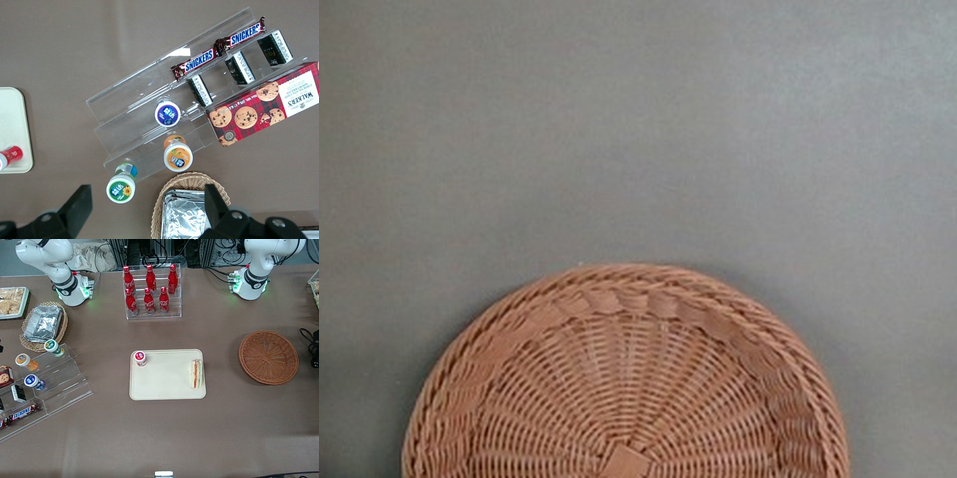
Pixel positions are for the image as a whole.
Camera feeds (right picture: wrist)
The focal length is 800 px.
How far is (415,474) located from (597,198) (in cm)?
22.0

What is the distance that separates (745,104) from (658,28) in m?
0.076

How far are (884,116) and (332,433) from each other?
1.451ft

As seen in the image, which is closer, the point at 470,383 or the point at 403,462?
the point at 470,383

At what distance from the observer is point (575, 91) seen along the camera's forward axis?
54.6 centimetres

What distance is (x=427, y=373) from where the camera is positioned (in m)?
0.554

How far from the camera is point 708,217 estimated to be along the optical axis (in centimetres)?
55.5

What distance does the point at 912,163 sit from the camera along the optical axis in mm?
559

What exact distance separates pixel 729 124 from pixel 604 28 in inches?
4.07

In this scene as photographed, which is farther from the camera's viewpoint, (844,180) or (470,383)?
(844,180)

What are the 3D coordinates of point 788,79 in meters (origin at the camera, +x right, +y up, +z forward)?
(0.100, 0.105, 0.551)

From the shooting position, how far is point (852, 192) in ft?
1.831

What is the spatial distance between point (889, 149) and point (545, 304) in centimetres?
25.6

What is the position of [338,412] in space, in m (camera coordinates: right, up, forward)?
(-0.213, -0.124, 0.554)

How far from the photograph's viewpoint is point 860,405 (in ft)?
1.867

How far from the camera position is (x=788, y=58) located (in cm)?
55.0

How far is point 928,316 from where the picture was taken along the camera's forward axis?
56.7 cm

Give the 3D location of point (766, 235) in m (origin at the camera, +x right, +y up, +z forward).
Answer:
(0.088, 0.001, 0.557)

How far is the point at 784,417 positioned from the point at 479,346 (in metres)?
0.212

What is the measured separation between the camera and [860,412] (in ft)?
1.869
